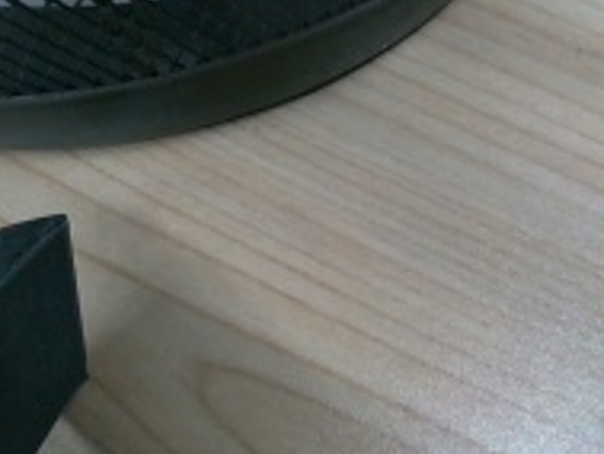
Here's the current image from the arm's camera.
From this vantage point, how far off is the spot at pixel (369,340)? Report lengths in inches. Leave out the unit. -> 4.2
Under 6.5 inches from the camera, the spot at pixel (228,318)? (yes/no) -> Yes.
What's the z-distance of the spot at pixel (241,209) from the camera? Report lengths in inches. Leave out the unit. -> 4.6
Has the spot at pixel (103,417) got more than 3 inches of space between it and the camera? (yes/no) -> Yes.
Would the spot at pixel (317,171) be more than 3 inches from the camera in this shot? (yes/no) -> Yes.
